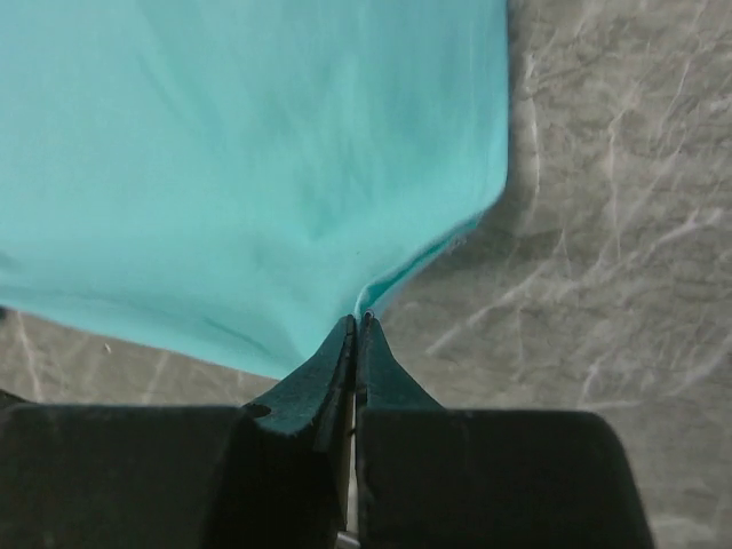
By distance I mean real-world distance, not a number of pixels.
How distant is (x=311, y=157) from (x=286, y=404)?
0.17 metres

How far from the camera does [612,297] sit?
0.715 ft

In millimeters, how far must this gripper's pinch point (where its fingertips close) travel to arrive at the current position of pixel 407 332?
109

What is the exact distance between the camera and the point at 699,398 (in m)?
0.21

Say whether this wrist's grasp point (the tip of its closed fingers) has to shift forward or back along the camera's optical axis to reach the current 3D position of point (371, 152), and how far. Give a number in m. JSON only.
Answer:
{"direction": "forward", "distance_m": 0.071}

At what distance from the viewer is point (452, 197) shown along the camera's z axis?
0.22 meters

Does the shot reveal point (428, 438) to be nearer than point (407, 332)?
Yes

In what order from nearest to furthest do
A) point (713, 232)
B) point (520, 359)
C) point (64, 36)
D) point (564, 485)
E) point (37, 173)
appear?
point (564, 485), point (713, 232), point (520, 359), point (64, 36), point (37, 173)

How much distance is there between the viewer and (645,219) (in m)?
0.21

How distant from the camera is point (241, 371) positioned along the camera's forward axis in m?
0.30

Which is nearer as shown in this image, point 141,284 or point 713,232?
point 713,232

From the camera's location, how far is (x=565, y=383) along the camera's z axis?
233 mm

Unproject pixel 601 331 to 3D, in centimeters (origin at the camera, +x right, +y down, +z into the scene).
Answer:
(11.3, 2.9, 22.3)

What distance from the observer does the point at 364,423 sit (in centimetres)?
3.5

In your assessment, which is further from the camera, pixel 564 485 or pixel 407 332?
pixel 407 332

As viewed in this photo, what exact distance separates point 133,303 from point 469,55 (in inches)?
9.75

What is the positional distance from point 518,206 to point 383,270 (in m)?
0.07

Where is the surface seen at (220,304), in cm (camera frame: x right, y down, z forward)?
(-9.3, 2.0, 26.9)

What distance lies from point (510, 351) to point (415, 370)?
5.4cm

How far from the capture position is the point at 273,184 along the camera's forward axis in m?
0.24

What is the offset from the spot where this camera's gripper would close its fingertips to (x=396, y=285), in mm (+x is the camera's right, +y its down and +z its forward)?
(17, -11, 93)

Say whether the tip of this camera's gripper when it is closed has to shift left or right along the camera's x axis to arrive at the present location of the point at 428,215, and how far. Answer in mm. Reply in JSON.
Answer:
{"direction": "right", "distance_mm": 32}

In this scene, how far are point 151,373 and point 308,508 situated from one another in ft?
1.00

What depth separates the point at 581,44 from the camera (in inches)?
7.86

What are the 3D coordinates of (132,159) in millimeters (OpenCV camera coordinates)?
(-145, -67, 266)

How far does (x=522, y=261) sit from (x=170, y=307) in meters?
0.21

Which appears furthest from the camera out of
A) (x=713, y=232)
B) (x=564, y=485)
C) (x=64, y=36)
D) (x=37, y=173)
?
(x=37, y=173)
